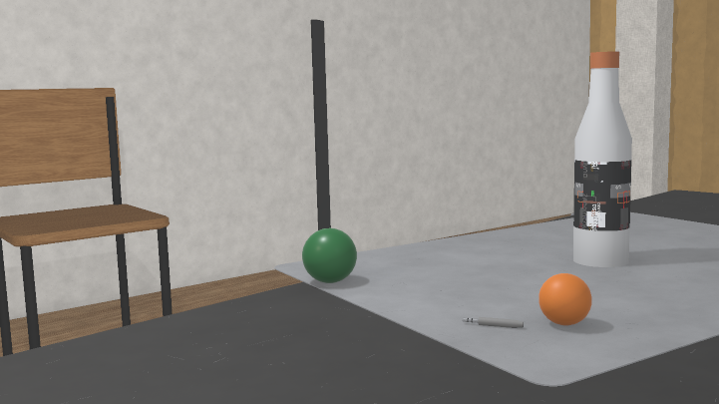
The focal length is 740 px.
| camera-to-spot at pixel [483, 324] distance (meters) | 0.619 |
| the spot at pixel [328, 402] camera depth (meters) | 0.480 |
| the plug at [496, 322]-the bottle at [602, 172] closer to camera | plug |
| camera-to-ball at [329, 255] distance (meters) | 0.743 |
| the spot at pixel [330, 256] depth (meters) | 0.743 |
| the spot at pixel [581, 189] camera distance (meters) | 0.809 |
| lens-to-spot at pixel [83, 381] distance (meters) | 0.528 |
| lens-to-spot at pixel [595, 260] distance (meters) | 0.808 |
